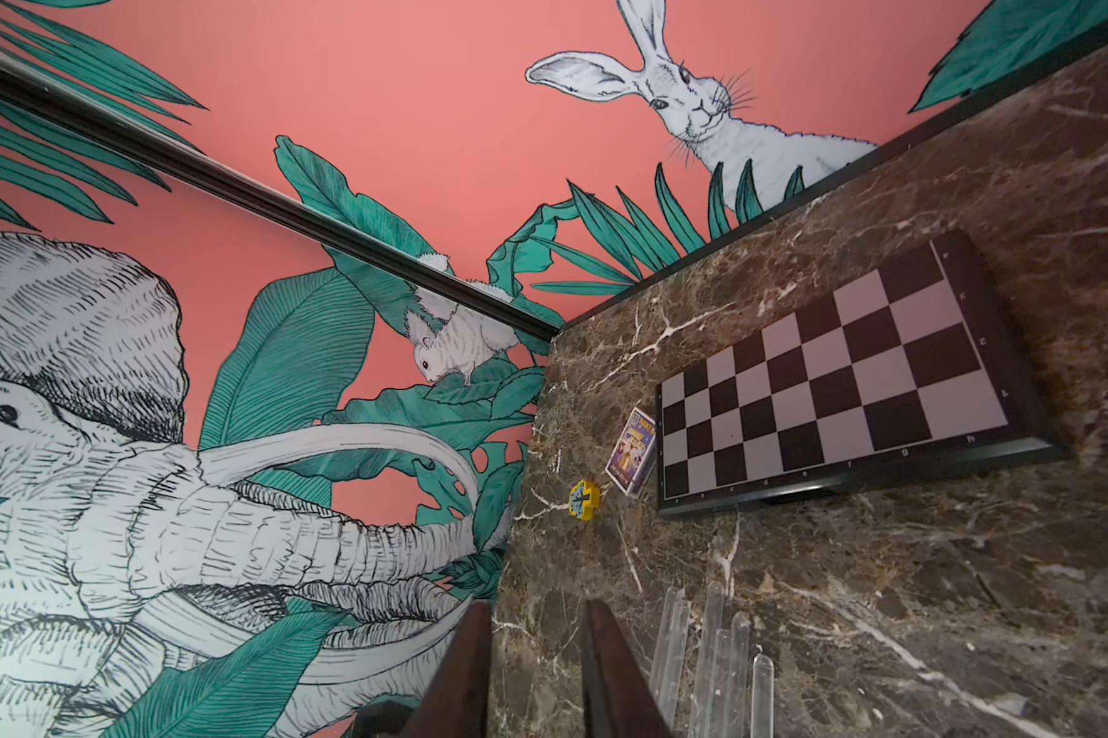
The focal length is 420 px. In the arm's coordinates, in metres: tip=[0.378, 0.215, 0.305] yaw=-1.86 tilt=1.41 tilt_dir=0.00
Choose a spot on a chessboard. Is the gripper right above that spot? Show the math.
Chessboard: pixel (880, 389)
Spot straight below the gripper: (1079, 726)
Gap right in the image ≈ 0.021 m, after correcting for the viewing angle (in raw pixels, the point is left of the landing spot)
Gap up in the image ≈ 0.168 m
Image right, in the arm's axes = (cos(yaw), sin(yaw)) = (cos(-1.86), sin(-1.86)) = (-0.285, -0.958)
Image up, in the arm's axes = (-sin(yaw), cos(yaw)) = (0.958, -0.285)
Move = gap right * image right + gap up * image up = 0.021 * (-0.285, -0.958) + 0.168 * (0.958, -0.285) = (0.155, -0.068) m
Target = tip + move = (0.378, 0.215) + (0.155, -0.068) = (0.533, 0.147) m
Length of the move = sqrt(0.155^2 + (-0.068)^2) = 0.169 m
Lined up (within 0.02 m)? 0.169 >= 0.02, so no
